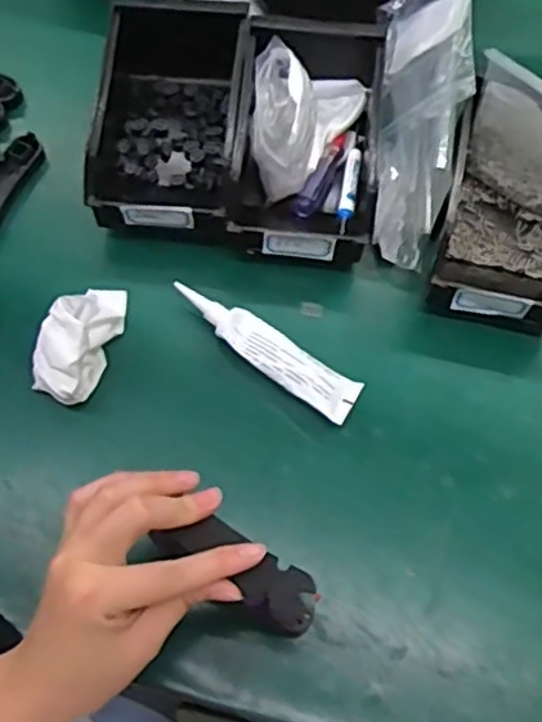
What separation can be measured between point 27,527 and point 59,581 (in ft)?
0.536

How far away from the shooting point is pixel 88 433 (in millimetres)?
544

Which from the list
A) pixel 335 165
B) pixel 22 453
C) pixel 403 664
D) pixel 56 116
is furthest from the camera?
pixel 56 116

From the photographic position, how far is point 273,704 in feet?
1.552

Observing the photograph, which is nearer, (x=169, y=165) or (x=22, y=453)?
(x=22, y=453)

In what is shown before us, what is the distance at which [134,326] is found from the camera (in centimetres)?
56.7

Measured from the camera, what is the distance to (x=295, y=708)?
47.5 cm

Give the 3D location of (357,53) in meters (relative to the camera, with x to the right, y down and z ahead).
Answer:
(0.070, -0.249, 0.620)

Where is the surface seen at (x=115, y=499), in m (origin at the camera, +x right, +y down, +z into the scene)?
(-0.079, 0.071, 0.394)

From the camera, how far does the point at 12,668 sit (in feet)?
1.342

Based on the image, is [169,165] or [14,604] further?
[169,165]

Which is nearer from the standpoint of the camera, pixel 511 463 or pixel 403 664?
pixel 403 664

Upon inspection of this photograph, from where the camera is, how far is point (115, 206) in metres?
0.554

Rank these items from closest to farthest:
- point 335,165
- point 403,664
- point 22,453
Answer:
point 403,664 < point 22,453 < point 335,165

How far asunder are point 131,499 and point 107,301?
227mm

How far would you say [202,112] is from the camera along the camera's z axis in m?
0.626

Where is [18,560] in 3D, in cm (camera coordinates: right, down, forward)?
(-17.1, 13.5, 52.2)

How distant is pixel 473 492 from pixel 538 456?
0.185 feet

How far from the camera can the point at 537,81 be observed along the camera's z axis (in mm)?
535

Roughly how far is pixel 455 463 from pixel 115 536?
0.258m

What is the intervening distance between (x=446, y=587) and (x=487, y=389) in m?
0.145

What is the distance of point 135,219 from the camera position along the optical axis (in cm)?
56.7

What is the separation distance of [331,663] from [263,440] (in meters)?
0.150
